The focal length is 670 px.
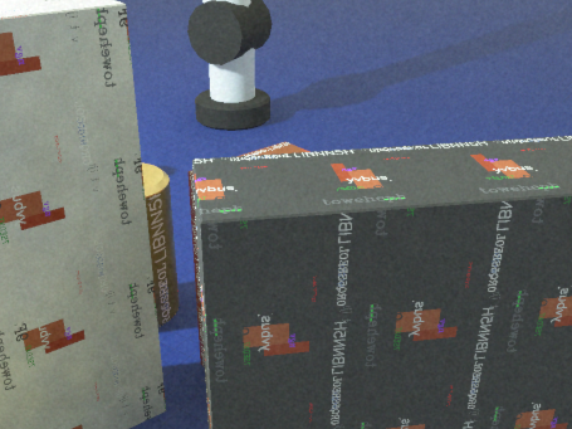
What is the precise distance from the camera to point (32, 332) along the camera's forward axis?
14.32 inches

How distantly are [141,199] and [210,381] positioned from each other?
144 mm

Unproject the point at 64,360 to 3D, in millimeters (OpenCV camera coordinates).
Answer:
(-128, 85, 384)

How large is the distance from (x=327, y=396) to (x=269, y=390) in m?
0.03

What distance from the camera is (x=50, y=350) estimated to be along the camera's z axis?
0.38 metres

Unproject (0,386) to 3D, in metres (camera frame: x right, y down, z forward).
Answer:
(-0.158, 0.095, 0.364)

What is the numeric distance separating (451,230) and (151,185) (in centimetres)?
28.3

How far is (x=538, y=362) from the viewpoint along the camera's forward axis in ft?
0.95

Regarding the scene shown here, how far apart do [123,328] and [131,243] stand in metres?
0.06

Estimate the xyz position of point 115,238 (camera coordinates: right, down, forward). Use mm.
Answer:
(-97, 13, 375)

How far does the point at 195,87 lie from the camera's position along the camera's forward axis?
1143mm

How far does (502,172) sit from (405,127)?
703 millimetres

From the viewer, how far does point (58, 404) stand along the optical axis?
0.39 meters

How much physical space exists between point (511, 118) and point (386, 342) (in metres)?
0.81

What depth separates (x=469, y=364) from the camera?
0.28m

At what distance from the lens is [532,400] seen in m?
0.30

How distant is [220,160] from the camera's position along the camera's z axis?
28.3 centimetres

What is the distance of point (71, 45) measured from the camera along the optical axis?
32.0cm
